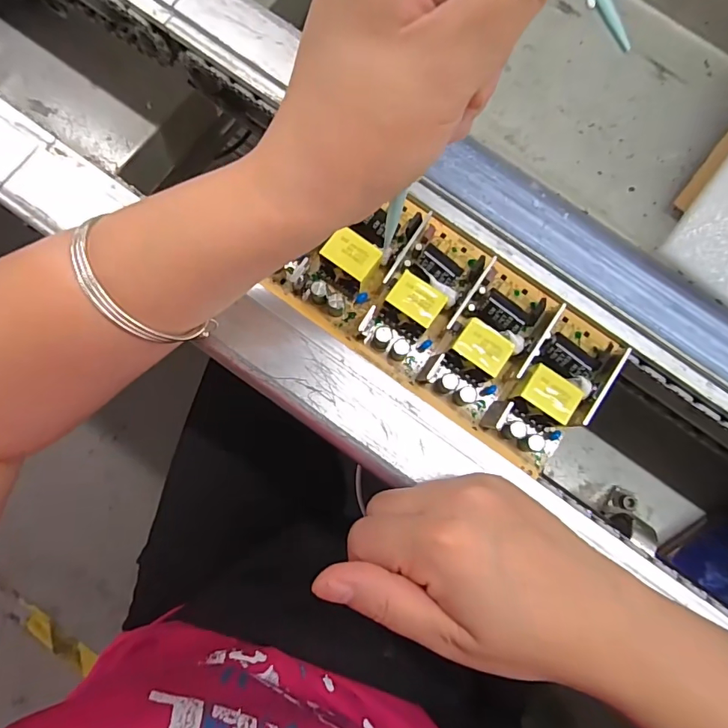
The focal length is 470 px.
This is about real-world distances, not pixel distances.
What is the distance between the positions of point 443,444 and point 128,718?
197 millimetres

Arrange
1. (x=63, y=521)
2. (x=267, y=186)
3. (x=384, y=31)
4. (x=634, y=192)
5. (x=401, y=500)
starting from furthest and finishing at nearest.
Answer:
(x=63, y=521)
(x=634, y=192)
(x=401, y=500)
(x=267, y=186)
(x=384, y=31)

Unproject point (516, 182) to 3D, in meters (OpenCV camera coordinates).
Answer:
(0.091, -0.108, 0.281)

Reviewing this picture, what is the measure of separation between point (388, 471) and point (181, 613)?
0.307 meters

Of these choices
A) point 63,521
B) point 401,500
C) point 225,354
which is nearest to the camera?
point 401,500

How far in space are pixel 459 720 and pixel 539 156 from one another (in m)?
0.452

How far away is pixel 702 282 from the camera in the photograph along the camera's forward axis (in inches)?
10.28

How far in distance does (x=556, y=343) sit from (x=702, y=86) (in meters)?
0.199

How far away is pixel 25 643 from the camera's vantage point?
3.021ft

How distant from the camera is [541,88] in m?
0.294

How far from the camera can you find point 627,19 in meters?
0.302

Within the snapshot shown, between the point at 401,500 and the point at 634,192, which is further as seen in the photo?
the point at 634,192

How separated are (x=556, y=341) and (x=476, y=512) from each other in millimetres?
118

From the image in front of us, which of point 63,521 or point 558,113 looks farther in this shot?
point 63,521

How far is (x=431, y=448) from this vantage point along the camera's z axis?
25.4 cm

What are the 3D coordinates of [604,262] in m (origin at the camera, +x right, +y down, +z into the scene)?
(0.140, -0.059, 0.275)

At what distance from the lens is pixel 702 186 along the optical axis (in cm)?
26.0

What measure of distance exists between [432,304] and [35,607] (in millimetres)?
1096

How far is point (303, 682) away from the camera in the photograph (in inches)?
13.16

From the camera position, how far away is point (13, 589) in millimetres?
931

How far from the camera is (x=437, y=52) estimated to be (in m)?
0.135

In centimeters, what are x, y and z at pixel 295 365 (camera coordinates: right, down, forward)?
(-3.7, 0.1, 25.8)
